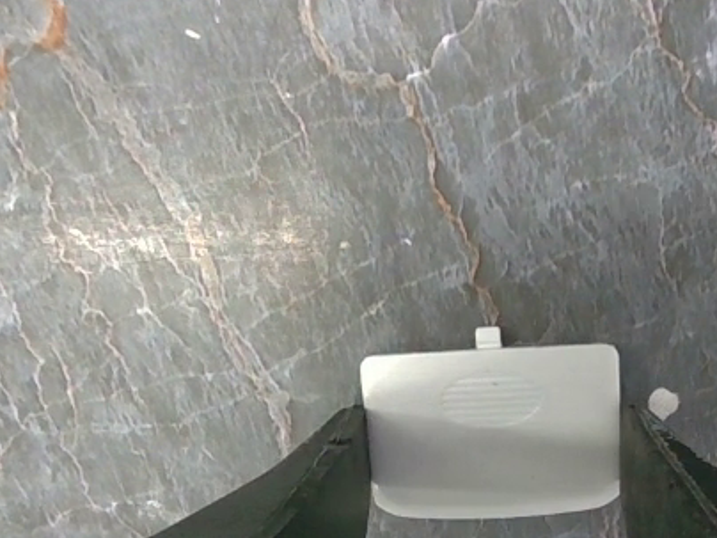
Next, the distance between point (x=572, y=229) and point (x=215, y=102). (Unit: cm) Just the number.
6.7

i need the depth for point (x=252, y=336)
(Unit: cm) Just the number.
15.3

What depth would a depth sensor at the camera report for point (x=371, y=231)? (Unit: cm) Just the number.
14.5

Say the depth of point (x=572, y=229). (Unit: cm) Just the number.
13.9

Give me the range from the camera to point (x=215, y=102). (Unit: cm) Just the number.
14.3

